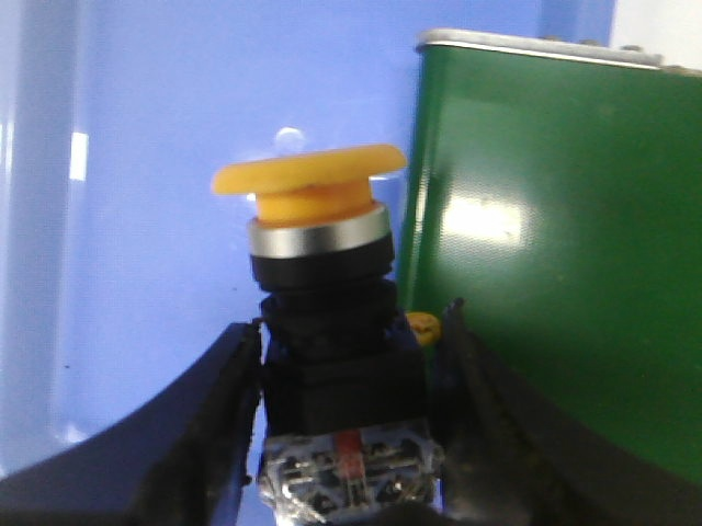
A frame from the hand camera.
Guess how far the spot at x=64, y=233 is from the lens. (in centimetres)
Its depth is about 26.9 centimetres.
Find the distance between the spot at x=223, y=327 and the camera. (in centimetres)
Somewhere near 27.1 centimetres.
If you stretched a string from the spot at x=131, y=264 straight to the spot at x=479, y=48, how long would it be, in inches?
Approximately 7.6 inches.
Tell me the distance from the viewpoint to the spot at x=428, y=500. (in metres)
Estimated at 0.110 metres.
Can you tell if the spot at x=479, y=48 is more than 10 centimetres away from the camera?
yes
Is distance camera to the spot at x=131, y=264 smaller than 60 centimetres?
yes
